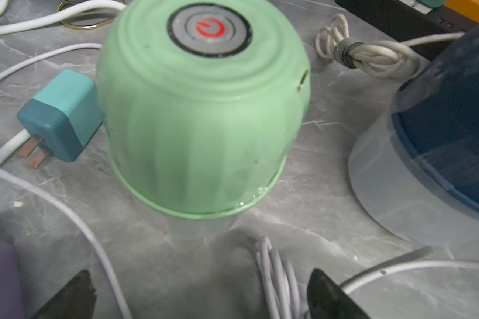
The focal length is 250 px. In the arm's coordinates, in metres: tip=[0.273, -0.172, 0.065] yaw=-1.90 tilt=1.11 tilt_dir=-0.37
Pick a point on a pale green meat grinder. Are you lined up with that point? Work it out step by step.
Pale green meat grinder: pixel (199, 102)
Going straight down, the gripper lands at: (197, 299)
Gap right in the image ~ -0.006 m
Gap up in the image ~ 0.035 m
Image right, in the arm's axes = (cos(yaw), sin(yaw)) = (cos(-1.90), sin(-1.90)) = (-0.323, -0.946)
Image up, in the arm's axes = (-sin(yaw), cos(yaw)) = (0.946, -0.323)
Move = gap right * image right + gap up * image up = -0.006 * (-0.323, -0.946) + 0.035 * (0.946, -0.323) = (0.035, -0.006) m
New position = tip + move = (0.273, -0.172) + (0.035, -0.006) = (0.308, -0.178) m
Distance to move = sqrt(0.035**2 + (-0.006)**2) = 0.036 m
Lined up (within 0.02 m)? 0.036 >= 0.02, so no
